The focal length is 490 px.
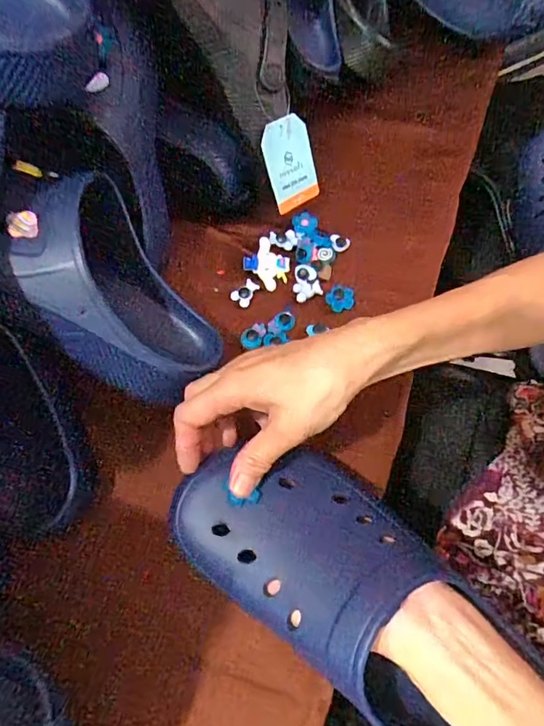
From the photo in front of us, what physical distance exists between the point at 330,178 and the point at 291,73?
139 millimetres

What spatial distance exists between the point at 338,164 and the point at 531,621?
1.602 ft

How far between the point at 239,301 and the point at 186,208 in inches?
4.16

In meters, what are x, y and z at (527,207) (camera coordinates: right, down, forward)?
(0.320, -0.195, 0.611)

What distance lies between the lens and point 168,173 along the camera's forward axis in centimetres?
44.5

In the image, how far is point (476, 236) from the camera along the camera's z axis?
651mm

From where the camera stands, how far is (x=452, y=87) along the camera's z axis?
0.587m

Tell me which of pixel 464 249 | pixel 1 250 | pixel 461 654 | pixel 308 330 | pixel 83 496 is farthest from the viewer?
pixel 464 249

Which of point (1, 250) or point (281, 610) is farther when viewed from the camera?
point (1, 250)

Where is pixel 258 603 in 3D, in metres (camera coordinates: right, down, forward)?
(-0.008, 0.143, 0.299)

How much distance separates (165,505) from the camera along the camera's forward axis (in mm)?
404

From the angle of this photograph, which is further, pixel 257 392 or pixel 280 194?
pixel 280 194

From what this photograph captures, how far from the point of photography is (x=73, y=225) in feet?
1.112

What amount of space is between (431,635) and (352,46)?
0.546 m

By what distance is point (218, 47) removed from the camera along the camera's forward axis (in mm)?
391

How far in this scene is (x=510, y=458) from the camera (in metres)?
0.451

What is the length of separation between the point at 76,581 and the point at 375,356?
0.274m

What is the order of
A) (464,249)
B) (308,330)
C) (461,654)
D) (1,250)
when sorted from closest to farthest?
1. (461,654)
2. (1,250)
3. (308,330)
4. (464,249)

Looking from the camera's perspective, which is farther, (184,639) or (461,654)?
(184,639)

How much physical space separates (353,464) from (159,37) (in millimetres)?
375

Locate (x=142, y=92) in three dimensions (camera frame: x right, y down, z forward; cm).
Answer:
(-11.0, -22.9, 40.1)

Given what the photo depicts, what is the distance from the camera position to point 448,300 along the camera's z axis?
1.031 feet

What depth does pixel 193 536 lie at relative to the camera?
0.318m
